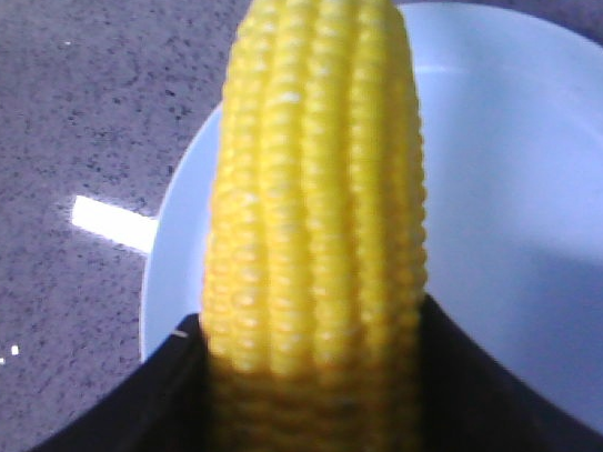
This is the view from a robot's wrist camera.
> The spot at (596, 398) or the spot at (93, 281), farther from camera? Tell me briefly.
My answer is the spot at (93, 281).
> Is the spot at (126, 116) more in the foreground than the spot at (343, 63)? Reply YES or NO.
NO.
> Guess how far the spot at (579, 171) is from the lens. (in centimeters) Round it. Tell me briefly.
Depth: 14 centimeters.
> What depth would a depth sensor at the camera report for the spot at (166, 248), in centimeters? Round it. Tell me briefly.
Close to 21 centimeters.
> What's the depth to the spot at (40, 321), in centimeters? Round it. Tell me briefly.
Close to 28 centimeters.
